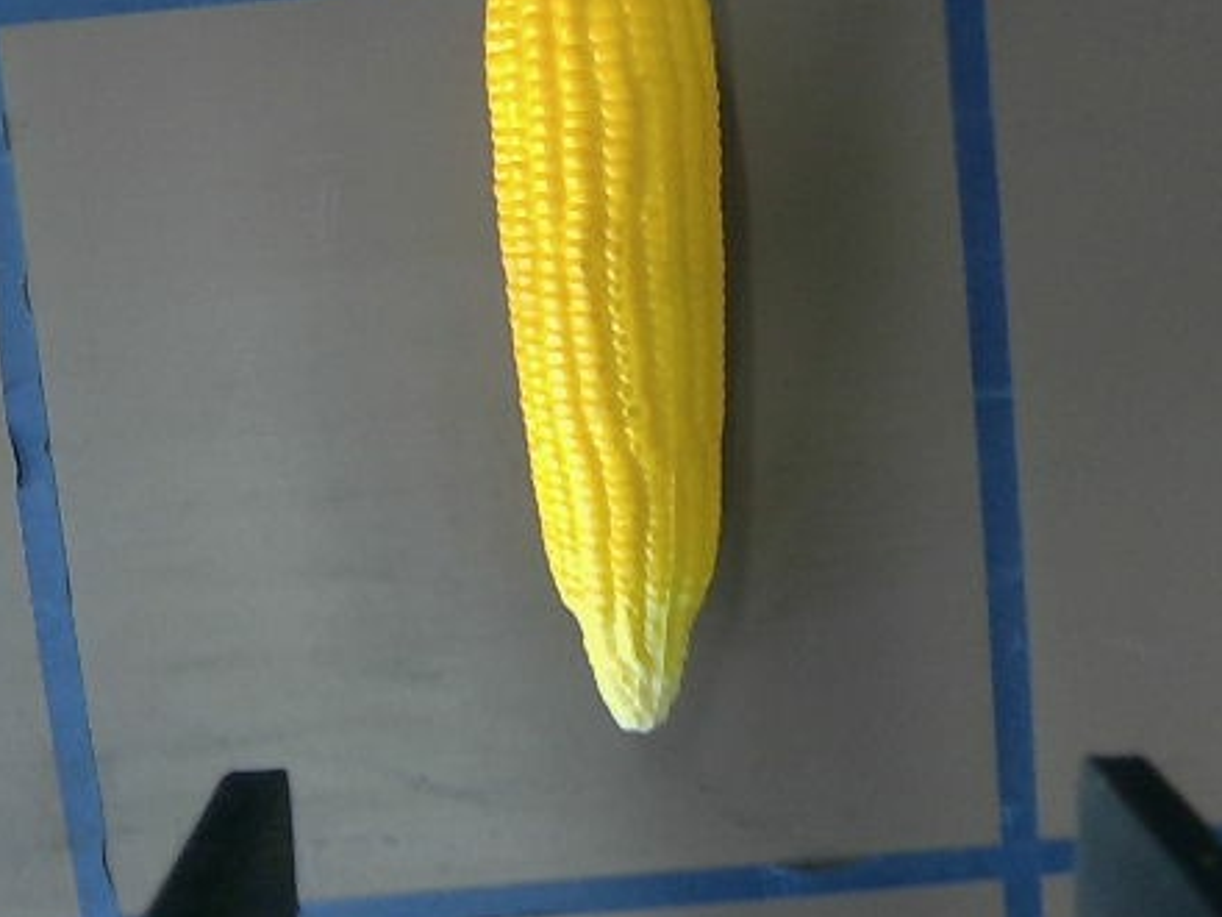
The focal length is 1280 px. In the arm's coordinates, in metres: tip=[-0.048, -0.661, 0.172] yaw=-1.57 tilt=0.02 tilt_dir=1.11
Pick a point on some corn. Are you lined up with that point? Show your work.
Corn: pixel (601, 43)
Spot straight below the gripper: (641, 539)
Gap right in the image ~ -0.008 m
Gap up in the image ~ 0.107 m
Image right, in the arm's axes = (cos(yaw), sin(yaw)) = (cos(-1.57), sin(-1.57)) = (0.001, -1.000)
Image up, in the arm's axes = (-sin(yaw), cos(yaw)) = (1.000, 0.001)
Move = gap right * image right + gap up * image up = -0.008 * (0.001, -1.000) + 0.107 * (1.000, 0.001) = (0.107, 0.008) m
New position = tip + move = (-0.048, -0.661) + (0.107, 0.008) = (0.059, -0.653) m
Length of the move = sqrt(0.107**2 + 0.008**2) = 0.107 m
Lined up (within 0.02 m)? 0.107 >= 0.02, so no
